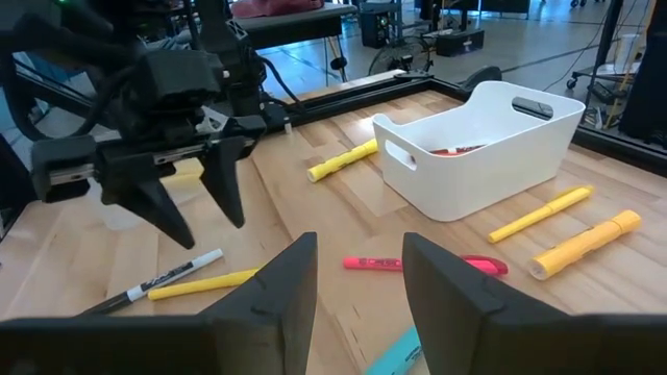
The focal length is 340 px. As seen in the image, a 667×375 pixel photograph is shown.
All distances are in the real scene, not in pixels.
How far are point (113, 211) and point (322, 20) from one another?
68.8 centimetres

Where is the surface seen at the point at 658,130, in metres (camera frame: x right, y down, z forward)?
(1.713, -0.306, 1.754)

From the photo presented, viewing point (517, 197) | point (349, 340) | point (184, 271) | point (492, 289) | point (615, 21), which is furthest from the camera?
point (615, 21)

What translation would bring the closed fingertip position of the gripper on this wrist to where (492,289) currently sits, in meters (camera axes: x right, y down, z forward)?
(0.023, 0.002, -0.040)

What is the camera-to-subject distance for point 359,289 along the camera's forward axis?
0.288 metres

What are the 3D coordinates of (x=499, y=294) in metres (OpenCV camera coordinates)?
(0.034, 0.021, 0.067)

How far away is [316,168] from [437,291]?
368 mm

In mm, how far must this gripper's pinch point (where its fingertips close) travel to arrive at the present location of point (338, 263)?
214

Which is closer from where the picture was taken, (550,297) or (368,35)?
(550,297)

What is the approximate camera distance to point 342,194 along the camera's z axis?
412mm

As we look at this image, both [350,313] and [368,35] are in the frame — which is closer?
[350,313]

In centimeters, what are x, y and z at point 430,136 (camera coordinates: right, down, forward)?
(13.0, -6.8, 43.8)

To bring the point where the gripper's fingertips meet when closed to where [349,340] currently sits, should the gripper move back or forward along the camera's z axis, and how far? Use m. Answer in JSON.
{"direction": "forward", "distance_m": 0.141}

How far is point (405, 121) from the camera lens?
0.569m

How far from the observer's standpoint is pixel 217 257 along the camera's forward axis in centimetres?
34.6

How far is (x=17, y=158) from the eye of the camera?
485 millimetres

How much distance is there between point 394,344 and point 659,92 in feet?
7.462

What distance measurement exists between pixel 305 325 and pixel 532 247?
0.289 meters

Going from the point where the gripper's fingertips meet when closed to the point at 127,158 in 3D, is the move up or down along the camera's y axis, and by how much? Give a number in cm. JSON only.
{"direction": "up", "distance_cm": 4.0}

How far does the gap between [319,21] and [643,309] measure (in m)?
0.846

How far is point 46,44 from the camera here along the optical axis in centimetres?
22.7

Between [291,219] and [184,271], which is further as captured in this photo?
[291,219]

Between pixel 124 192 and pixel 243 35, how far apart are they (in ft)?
1.154

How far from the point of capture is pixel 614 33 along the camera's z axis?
8.146ft

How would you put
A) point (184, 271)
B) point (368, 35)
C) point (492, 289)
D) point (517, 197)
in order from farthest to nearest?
point (368, 35) > point (517, 197) > point (184, 271) > point (492, 289)

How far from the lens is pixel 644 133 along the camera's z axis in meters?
1.819

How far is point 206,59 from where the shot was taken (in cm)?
25.2
